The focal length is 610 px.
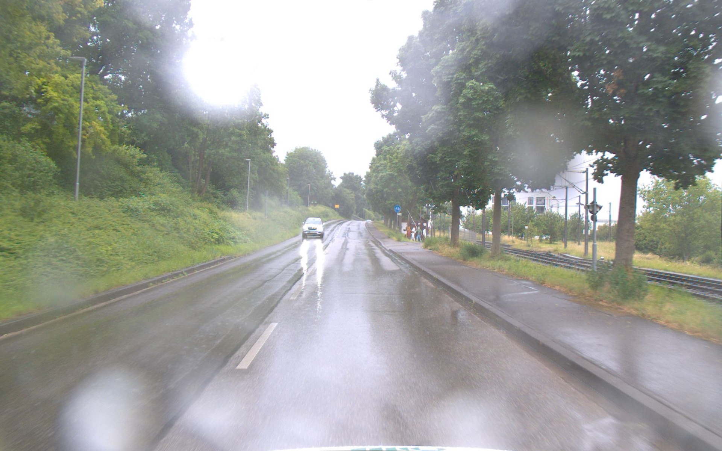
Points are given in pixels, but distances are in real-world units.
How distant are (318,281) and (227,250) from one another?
9.32 meters

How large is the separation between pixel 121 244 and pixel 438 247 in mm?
16951

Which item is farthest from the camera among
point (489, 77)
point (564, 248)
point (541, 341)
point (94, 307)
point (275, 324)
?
point (564, 248)

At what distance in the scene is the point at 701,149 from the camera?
10.5m

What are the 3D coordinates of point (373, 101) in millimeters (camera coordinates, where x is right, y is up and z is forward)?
(365, 6095, 32293)

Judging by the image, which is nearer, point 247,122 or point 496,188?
point 496,188

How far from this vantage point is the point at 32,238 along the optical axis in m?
13.0

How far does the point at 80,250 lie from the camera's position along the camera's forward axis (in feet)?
44.5

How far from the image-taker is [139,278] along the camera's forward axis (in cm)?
1409

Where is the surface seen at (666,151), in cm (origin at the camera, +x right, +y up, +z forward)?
(553, 124, 1120)

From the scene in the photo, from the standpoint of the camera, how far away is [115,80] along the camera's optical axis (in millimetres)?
40253

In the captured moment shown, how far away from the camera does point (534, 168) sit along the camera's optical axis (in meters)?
23.6

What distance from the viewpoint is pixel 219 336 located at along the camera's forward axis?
27.1ft

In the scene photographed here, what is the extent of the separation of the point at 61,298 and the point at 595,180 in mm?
10650

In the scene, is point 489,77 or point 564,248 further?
point 564,248

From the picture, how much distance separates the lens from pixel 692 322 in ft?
27.0

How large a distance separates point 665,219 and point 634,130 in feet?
213

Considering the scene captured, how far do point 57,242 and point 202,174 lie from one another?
4491cm

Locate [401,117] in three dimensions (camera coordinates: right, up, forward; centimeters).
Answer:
(183, 526, 3222)

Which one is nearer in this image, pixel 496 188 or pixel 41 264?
pixel 41 264

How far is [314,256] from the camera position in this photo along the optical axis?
52694 millimetres

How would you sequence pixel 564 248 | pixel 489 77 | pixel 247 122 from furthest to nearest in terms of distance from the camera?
pixel 564 248 → pixel 247 122 → pixel 489 77

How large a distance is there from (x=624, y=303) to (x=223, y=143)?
49.0 metres
